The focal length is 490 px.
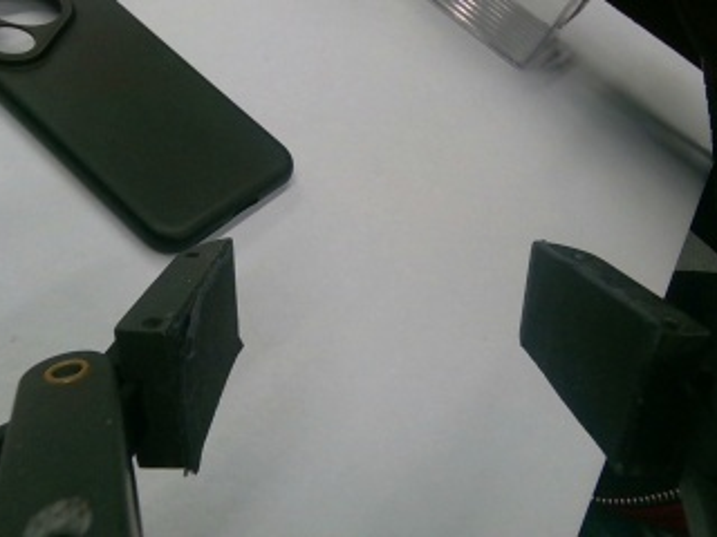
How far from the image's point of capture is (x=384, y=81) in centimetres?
29.0

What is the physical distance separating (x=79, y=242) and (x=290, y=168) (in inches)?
3.58

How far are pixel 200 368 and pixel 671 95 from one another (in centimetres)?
49.1

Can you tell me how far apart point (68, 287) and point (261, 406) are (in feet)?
0.25

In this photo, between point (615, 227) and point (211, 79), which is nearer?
point (211, 79)

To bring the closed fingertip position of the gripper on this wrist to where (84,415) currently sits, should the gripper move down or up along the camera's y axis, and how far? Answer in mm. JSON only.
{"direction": "down", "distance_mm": 16}

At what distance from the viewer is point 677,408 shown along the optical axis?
0.242ft

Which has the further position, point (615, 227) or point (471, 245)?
point (615, 227)

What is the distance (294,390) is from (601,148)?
287 mm

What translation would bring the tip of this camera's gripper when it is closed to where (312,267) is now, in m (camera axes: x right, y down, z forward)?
(-0.023, -0.002, 0.090)

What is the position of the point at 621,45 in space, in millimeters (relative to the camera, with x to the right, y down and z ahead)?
(238, -202, 451)

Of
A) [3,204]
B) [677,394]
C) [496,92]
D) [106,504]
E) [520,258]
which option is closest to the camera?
[106,504]

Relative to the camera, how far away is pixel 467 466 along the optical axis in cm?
18.4

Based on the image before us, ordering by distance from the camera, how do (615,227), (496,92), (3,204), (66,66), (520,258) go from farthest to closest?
1. (496,92)
2. (615,227)
3. (520,258)
4. (66,66)
5. (3,204)

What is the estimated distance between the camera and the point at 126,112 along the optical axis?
194mm

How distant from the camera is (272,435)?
0.16m

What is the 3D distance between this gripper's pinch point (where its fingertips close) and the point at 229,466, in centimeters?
8.5

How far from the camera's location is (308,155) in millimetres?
235

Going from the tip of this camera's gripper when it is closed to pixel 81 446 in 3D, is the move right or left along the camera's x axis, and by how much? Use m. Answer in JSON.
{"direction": "left", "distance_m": 0.035}

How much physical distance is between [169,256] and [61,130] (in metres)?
0.06

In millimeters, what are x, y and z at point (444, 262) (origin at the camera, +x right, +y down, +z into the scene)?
(40, -3, 233)

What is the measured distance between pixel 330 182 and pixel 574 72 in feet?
0.88

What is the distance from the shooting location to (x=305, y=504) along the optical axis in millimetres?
155

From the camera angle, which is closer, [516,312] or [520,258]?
[516,312]

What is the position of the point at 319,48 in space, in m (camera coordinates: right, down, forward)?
(-0.023, -0.130, 0.284)

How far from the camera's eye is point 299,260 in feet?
0.66

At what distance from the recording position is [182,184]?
18.7 cm
